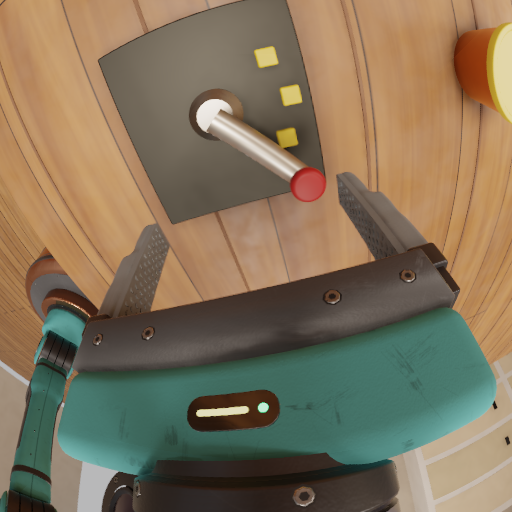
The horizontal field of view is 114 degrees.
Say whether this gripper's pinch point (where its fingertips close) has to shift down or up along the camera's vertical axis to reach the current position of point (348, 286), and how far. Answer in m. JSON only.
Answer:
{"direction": "down", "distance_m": 0.034}

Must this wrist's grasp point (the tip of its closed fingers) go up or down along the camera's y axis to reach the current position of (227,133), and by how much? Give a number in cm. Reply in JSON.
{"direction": "up", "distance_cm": 5.7}

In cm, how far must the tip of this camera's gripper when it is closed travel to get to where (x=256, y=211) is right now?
11.4

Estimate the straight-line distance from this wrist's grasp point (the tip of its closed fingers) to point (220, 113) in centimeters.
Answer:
7.3

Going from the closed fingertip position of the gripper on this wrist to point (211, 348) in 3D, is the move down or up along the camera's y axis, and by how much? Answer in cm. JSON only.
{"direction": "down", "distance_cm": 4.8}

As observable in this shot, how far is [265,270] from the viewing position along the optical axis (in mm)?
316

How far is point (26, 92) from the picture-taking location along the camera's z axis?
147 millimetres

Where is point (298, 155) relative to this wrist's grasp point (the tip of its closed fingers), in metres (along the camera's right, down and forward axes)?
(0.043, -0.062, 0.064)

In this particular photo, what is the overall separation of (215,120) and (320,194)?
0.094 m

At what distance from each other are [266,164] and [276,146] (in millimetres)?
15

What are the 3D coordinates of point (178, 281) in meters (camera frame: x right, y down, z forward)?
(-0.100, 0.033, 0.320)

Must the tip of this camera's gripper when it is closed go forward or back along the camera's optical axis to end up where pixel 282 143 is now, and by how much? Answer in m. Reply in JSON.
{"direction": "forward", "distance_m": 0.050}

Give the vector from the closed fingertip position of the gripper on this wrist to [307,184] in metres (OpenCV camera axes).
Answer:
(0.043, -0.026, 0.033)

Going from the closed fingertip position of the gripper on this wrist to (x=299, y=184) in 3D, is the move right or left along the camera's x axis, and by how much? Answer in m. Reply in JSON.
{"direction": "right", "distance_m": 0.037}

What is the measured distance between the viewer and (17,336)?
173.3 centimetres

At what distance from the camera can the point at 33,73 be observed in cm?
13.7

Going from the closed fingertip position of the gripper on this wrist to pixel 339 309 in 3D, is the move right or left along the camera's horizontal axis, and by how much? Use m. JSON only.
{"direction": "right", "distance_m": 0.025}

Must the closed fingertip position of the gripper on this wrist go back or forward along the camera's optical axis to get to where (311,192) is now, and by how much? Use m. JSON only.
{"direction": "forward", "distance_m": 0.037}

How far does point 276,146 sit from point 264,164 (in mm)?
16

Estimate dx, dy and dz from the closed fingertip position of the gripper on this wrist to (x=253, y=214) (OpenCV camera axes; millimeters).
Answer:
(3, -16, 114)
